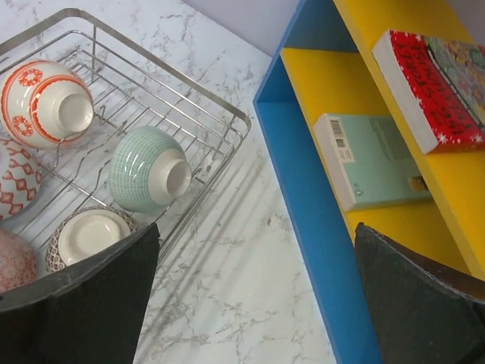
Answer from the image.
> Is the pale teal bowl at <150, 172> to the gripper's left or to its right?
left
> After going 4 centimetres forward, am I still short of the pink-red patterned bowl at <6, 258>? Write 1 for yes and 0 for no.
1
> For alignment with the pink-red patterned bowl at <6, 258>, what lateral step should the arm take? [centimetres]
left 26.0 centimetres
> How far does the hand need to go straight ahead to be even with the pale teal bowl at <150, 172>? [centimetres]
18.8 centimetres
